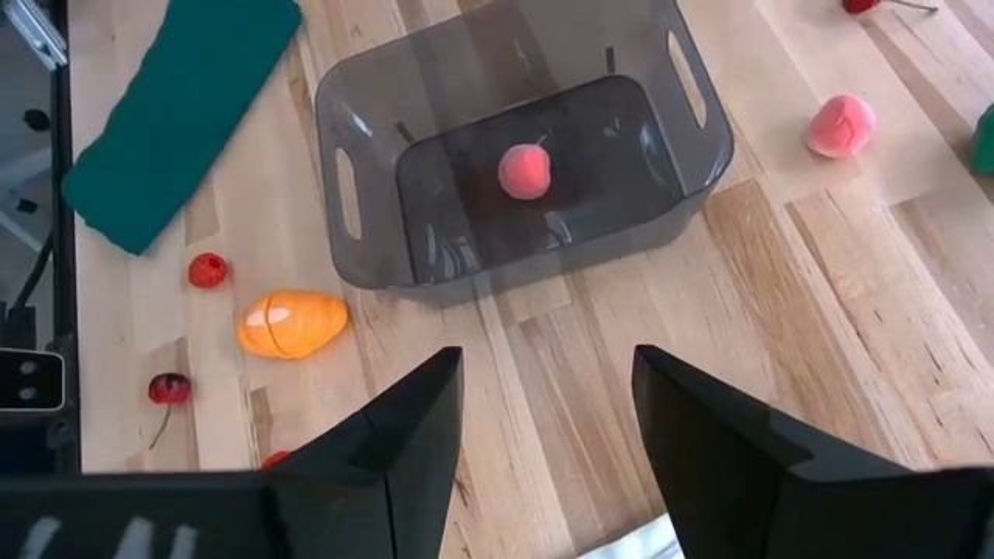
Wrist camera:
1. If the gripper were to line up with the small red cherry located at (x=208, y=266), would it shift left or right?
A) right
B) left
B)
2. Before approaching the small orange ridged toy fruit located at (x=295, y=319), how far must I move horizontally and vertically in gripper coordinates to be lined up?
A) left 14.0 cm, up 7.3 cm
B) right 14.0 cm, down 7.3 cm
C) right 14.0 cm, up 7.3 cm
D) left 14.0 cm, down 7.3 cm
D)
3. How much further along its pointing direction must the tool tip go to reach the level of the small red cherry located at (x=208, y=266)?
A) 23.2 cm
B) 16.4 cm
A)
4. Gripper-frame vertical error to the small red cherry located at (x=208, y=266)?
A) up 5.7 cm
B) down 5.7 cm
B)
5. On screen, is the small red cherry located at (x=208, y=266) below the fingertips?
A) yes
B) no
B)
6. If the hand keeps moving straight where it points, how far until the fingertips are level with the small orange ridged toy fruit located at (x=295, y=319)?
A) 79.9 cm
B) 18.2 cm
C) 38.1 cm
B)
